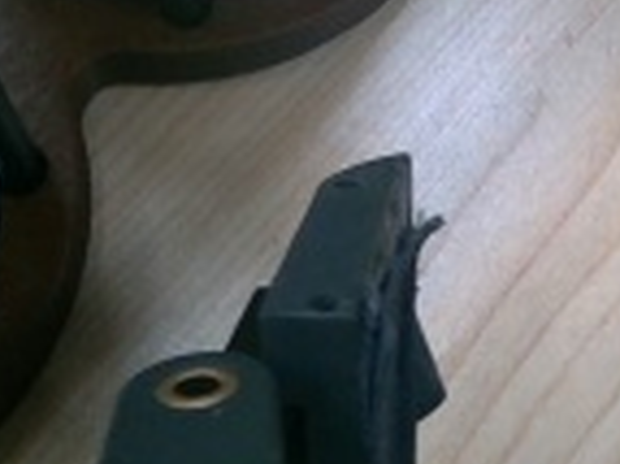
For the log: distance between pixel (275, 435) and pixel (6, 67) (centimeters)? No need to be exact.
11

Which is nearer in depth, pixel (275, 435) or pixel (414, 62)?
pixel (275, 435)

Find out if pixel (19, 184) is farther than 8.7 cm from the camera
yes

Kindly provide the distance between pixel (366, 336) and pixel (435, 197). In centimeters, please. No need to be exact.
9

